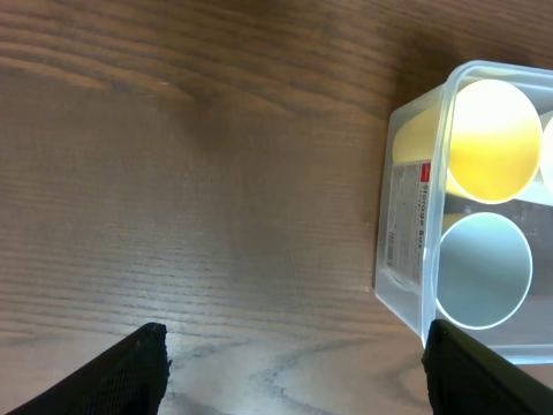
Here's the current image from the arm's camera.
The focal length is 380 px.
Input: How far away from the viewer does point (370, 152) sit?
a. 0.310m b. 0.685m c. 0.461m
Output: a
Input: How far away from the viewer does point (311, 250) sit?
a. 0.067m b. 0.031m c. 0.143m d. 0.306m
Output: d
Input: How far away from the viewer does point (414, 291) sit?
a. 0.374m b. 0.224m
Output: b
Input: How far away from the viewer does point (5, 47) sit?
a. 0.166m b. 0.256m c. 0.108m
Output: b
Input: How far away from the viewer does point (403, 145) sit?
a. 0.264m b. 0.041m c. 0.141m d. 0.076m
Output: a
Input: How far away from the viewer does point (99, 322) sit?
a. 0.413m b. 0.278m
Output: b
